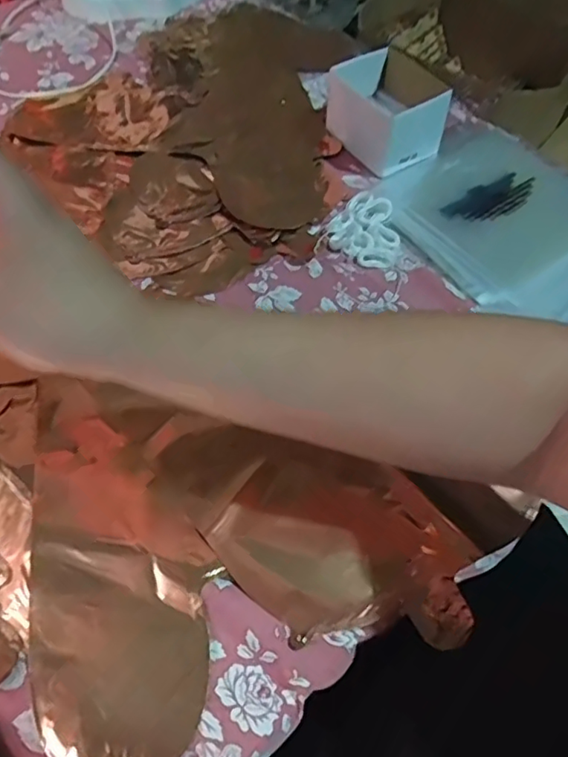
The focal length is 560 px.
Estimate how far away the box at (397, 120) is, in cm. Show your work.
Endpoints: (389, 46), (389, 175)
Real size ≈ 15.5 cm
Size in the image = 175 - 46 = 129 px
Depth = focal length × real size / size in the image = 560 × 15.5 / 129 = 67.3 cm
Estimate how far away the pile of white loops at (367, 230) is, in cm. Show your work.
Endpoints: (364, 191), (364, 268)
Real size ≈ 8.2 cm
Size in the image = 268 - 191 = 77 px
Depth = focal length × real size / size in the image = 560 × 8.2 / 77 = 59.6 cm
